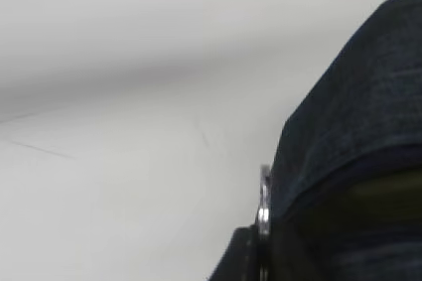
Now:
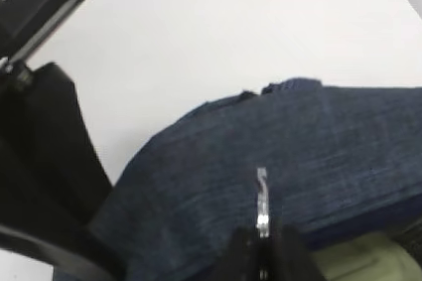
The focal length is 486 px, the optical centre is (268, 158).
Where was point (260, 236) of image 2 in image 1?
on the gripper
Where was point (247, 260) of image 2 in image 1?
on the gripper
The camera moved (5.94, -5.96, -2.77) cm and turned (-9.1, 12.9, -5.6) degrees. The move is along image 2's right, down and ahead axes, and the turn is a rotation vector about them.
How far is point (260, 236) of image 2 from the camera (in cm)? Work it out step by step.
Same point in image 1: it moves with the camera, so can't triangulate
Depth by eye: about 11.0 cm
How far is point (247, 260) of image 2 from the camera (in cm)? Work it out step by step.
Same point in image 1: it moves with the camera, so can't triangulate
Depth by eye: about 9.8 cm
